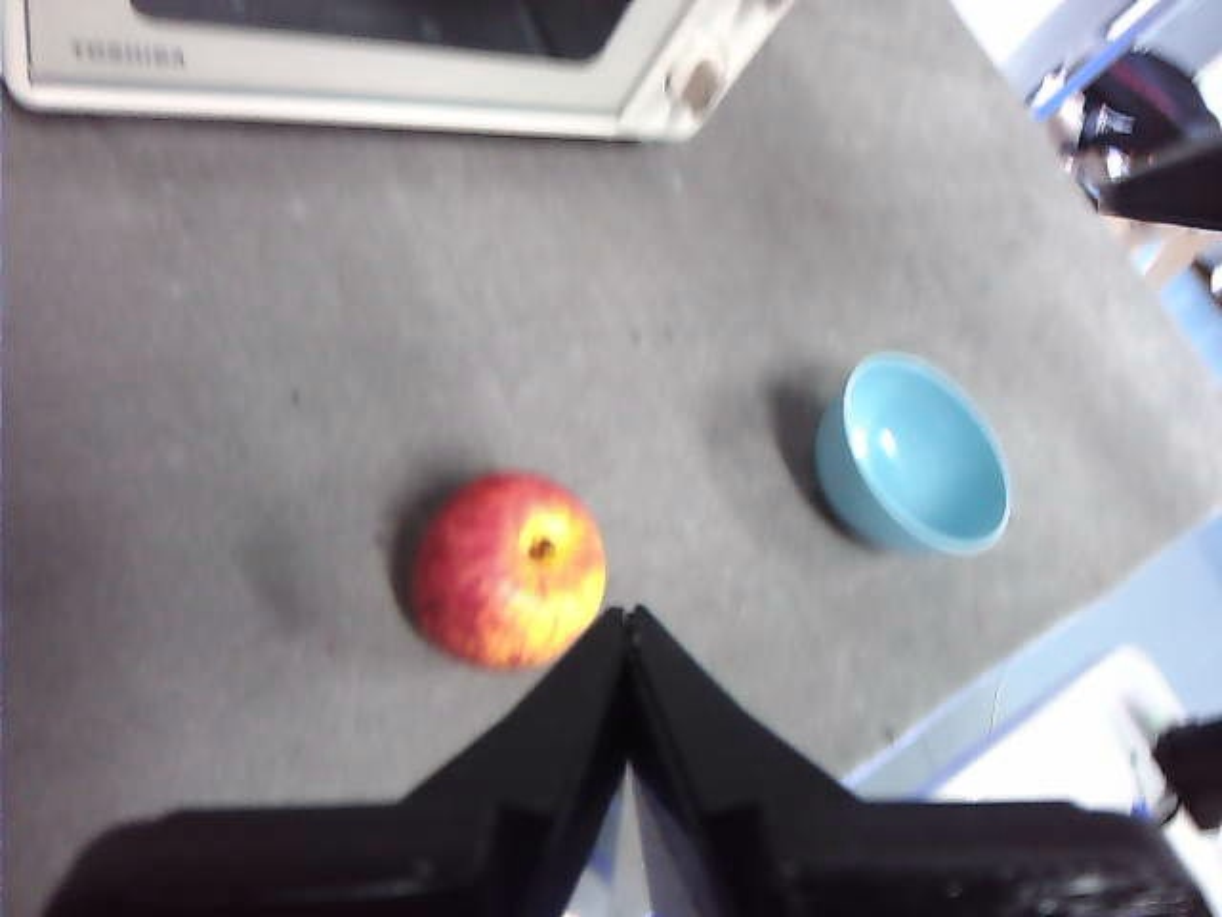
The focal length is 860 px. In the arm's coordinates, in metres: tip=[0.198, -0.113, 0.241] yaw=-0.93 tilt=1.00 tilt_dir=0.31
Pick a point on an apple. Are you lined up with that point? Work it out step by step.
Apple: pixel (506, 570)
Going straight down, the gripper lands at: (323, 876)
Gap right in the picture: about 0.043 m
Gap up in the picture: about 0.106 m
Picture right, in the arm's axes = (cos(yaw), sin(yaw)) = (cos(-0.93), sin(-0.93)) = (0.598, -0.802)
Picture up, in the arm's axes = (-sin(yaw), cos(yaw)) = (0.802, 0.598)
Move = gap right * picture right + gap up * picture up = 0.043 * (0.598, -0.802) + 0.106 * (0.802, 0.598) = (0.111, 0.029) m
Target = tip + move = (0.198, -0.113) + (0.111, 0.029) = (0.309, -0.084) m
Length of the move = sqrt(0.111^2 + 0.029^2) = 0.115 m
Lined up (within 0.02 m)? 0.115 >= 0.02, so no
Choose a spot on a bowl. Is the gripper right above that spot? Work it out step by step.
Bowl: pixel (917, 453)
Going straight down, the gripper lands at: (323, 876)
Gap right in the picture: about 0.306 m
Gap up in the picture: about 0.246 m
Picture right, in the arm's axes = (cos(yaw), sin(yaw)) = (cos(-0.93), sin(-0.93)) = (0.598, -0.802)
Picture up, in the arm's axes = (-sin(yaw), cos(yaw)) = (0.802, 0.598)
Move = gap right * picture right + gap up * picture up = 0.306 * (0.598, -0.802) + 0.246 * (0.802, 0.598) = (0.380, -0.098) m
Target = tip + move = (0.198, -0.113) + (0.380, -0.098) = (0.578, -0.211) m
Length of the move = sqrt(0.380^2 + (-0.098)^2) = 0.392 m
Lined up (within 0.02 m)? 0.392 >= 0.02, so no
